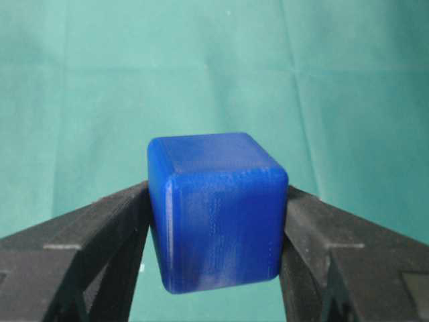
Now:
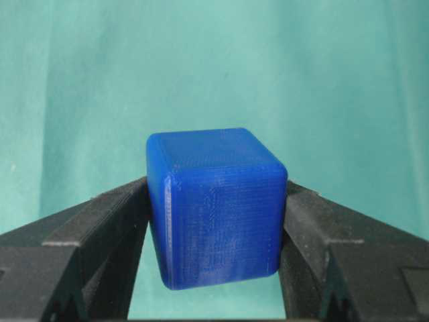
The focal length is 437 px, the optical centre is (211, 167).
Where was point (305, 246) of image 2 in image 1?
on the gripper
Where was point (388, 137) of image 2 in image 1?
[298, 173]
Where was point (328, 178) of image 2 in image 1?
hidden
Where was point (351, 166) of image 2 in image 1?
hidden
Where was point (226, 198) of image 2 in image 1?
moved
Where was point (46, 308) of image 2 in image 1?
on the gripper
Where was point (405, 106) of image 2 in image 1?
[308, 150]
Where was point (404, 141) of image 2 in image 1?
[310, 176]
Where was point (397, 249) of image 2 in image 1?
on the gripper
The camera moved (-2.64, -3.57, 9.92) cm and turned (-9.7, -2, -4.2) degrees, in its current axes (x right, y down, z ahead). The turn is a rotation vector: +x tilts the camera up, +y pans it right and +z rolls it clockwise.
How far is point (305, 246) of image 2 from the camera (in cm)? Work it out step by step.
Match in image 1: it moves with the camera, so can't triangulate
Depth by eye ≈ 9.9 cm
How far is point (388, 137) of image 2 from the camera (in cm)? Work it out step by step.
Match in image 1: (298, 173)
Lens distortion: small
Without the rotation = (298, 173) rotated by (9.7, 2, 4.2) degrees = (317, 105)
Shift in x = 317 - 388 = -71 px
Pixels from centre = 317 - 211 = 106 px
Depth = (focal length · move right - pixels from centre · move ahead) / shift = (437 · (-2.64) - 106 · 9.92) / (-71) = (-1153.68 - 1051.52) / (-71) = -2205.2 / (-71) = 31.1 cm
